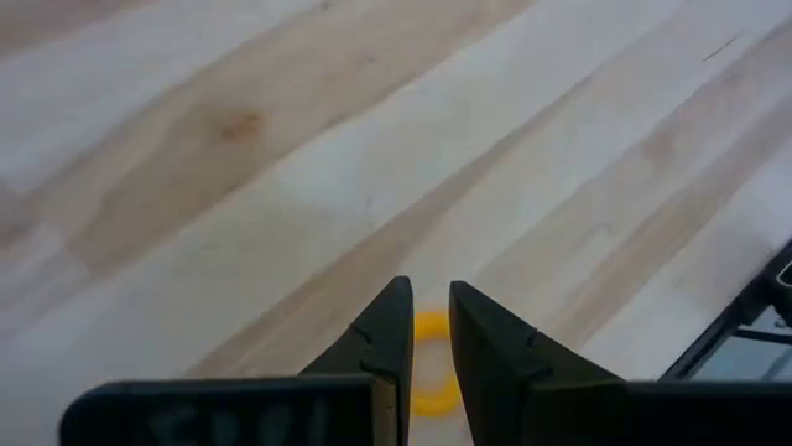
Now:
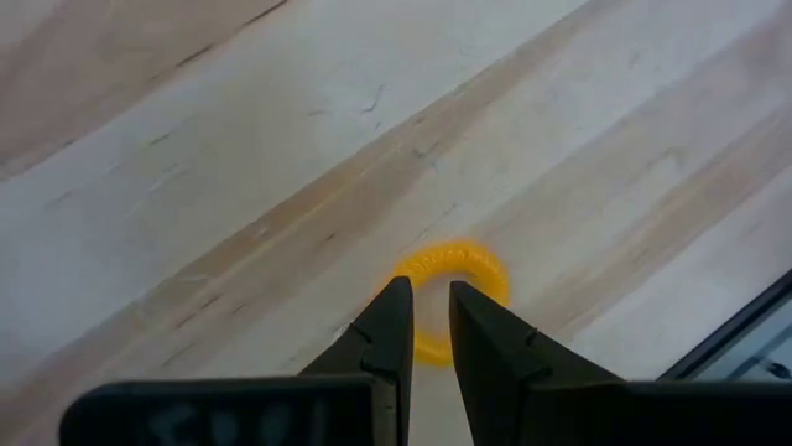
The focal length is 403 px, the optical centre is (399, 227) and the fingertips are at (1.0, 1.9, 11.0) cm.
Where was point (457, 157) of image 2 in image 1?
[432, 245]
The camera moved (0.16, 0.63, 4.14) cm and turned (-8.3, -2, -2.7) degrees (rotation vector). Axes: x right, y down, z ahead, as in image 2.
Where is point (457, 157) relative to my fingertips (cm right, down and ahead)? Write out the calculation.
In image 1: (432, 245)
Lens distortion: small
With the camera's turn undone = (432, 245) rotated by (8.3, 2, 2.7) degrees = (447, 188)
Shift in y = 188 - 157 = 31 px
Pixels from centre = 188 - 227 = -39 px
Depth = (focal length * move down - pixels from centre * move ahead) / shift = (403 * 0.63 - (-39) * 4.14) / 31 = (253.89 - (-161.46)) / 31 = 415.35 / 31 = 13.4 cm
Right of the camera = (x - centre x) * depth / focal length = (457 - 399) * 13.4 / 403 = 1.9 cm
Down from the camera = (y - centre y) * depth / focal length = (157 - 227) * 13.4 / 403 = -2.3 cm
From the fingertips = (right, down, depth) - fingertips = (1.9, -2.3, 13.4) - (1.0, 1.9, 11.0) = (0.9, -4.2, 2.4) cm
Would closing now pinch that exact spot? no
